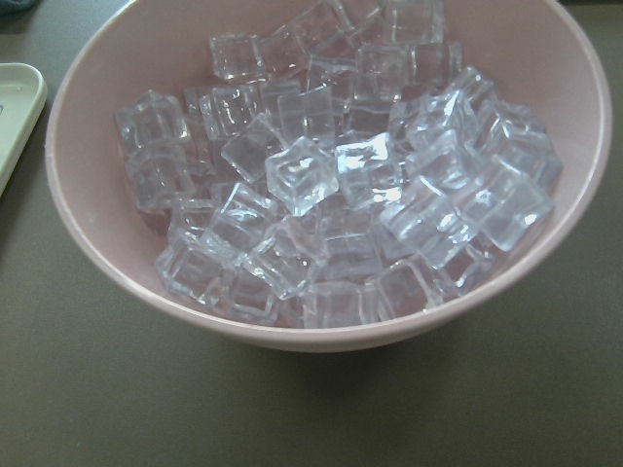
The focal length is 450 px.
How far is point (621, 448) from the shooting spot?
0.607ft

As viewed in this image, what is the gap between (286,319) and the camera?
0.588 feet

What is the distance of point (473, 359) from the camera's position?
20.7cm

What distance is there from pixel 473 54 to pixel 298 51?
0.283ft

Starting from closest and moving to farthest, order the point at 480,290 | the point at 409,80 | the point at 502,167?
the point at 480,290 < the point at 502,167 < the point at 409,80

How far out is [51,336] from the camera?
230 millimetres

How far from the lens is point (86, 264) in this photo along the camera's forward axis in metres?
0.250

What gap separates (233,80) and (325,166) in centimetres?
7.9

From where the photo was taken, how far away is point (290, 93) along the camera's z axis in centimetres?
21.8

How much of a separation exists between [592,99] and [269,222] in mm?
126

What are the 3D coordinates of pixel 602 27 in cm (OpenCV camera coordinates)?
(19.8, -14.3, 30.7)

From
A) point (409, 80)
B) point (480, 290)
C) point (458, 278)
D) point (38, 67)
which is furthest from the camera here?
point (38, 67)

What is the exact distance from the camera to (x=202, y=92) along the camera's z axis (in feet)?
0.729

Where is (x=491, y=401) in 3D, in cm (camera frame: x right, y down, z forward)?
(7.8, 7.2, 19.8)

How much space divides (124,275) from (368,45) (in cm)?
16.3

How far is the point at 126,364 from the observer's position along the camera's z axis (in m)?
0.220

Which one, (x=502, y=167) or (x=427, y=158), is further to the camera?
(x=427, y=158)

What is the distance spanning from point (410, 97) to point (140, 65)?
5.06 inches

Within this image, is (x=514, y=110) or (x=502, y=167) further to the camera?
(x=514, y=110)

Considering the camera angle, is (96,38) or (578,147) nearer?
(578,147)

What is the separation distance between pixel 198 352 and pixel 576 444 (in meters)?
0.171

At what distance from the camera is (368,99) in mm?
224

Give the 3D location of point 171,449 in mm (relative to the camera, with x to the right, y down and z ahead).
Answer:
(-62, 94, 199)
